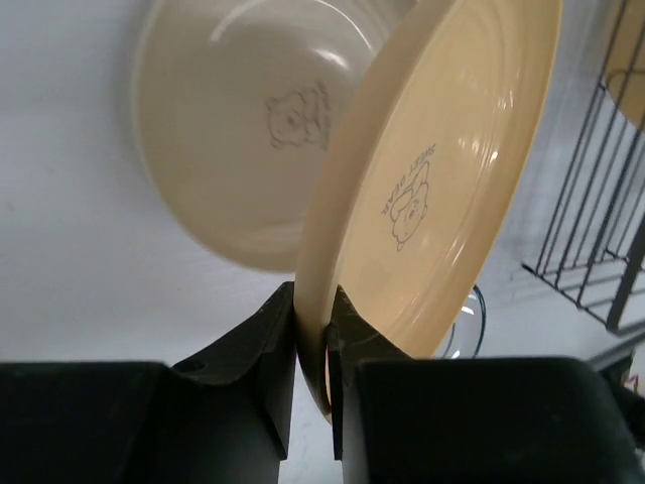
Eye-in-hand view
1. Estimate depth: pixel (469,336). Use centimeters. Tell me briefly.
Relative to the camera, pixel (469,336) sits at a depth of 44.0 centimeters.
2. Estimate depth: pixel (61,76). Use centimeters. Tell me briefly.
Relative to the camera, pixel (61,76) sits at a depth of 18.4 centimeters.
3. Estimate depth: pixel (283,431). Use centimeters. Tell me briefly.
Relative to the camera, pixel (283,431) sits at a depth of 10.5 centimeters.
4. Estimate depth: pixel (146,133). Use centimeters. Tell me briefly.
Relative to the camera, pixel (146,133) sits at a depth of 20.9 centimeters.
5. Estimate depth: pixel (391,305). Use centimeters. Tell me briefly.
Relative to the camera, pixel (391,305) sits at a depth of 20.6 centimeters.
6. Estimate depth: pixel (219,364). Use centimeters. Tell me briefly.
Relative to the camera, pixel (219,364) sits at a depth of 7.3 centimeters.
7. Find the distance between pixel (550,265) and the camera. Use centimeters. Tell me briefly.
From the viewpoint of this photo, pixel (550,265) is 47.1 centimeters away.
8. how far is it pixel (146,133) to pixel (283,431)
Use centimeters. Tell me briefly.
The distance from pixel (146,133) to pixel (283,431) is 17.3 centimeters.
